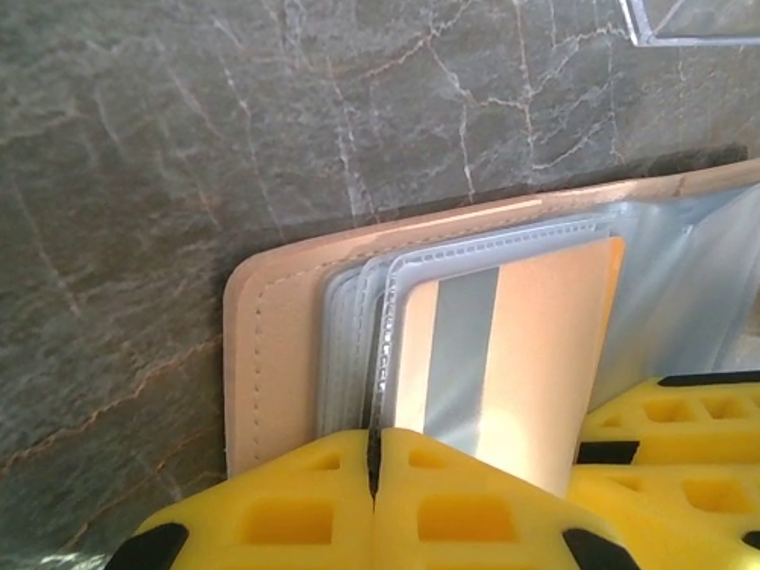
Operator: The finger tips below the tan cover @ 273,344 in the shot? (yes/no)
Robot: Yes.
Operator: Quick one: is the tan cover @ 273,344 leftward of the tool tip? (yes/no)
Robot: Yes.
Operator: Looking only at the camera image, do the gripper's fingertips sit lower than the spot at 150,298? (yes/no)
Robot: Yes.
